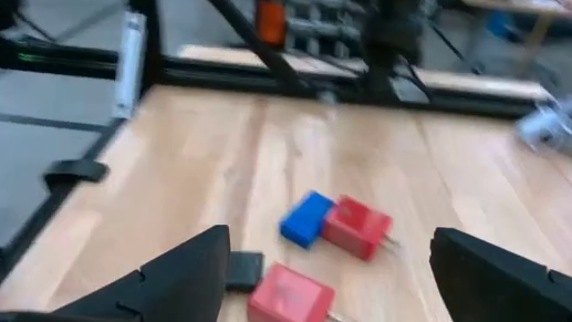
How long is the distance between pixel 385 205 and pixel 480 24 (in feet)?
7.67

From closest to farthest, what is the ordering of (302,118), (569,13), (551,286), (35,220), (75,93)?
(551,286) → (35,220) → (302,118) → (569,13) → (75,93)

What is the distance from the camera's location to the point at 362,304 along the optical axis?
29.1cm

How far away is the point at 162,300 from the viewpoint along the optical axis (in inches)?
2.47

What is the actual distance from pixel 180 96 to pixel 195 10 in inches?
121.36

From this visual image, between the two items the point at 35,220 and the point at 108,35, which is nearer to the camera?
the point at 35,220

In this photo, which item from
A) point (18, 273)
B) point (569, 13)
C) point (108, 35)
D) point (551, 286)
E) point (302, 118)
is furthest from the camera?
point (108, 35)

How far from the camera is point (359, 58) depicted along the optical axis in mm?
594

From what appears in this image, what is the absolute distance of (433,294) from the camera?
11.96 inches

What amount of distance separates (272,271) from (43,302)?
0.577 feet

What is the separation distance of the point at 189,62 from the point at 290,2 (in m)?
1.75

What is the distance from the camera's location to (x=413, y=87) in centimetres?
58.9

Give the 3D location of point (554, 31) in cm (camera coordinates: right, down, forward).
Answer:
(209.6, -100.8, 275.1)

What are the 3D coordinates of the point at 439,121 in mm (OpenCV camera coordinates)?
(245, -63, 562)

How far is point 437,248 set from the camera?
98mm

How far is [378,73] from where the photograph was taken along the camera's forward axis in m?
0.56

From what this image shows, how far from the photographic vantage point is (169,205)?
1.192 feet

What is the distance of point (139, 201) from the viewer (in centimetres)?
36.2

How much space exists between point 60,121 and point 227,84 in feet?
5.51

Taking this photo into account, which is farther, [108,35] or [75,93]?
[108,35]

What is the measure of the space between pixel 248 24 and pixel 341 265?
0.36 meters

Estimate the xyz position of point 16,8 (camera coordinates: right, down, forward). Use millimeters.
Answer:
(-409, -231, 555)

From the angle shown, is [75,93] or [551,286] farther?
[75,93]
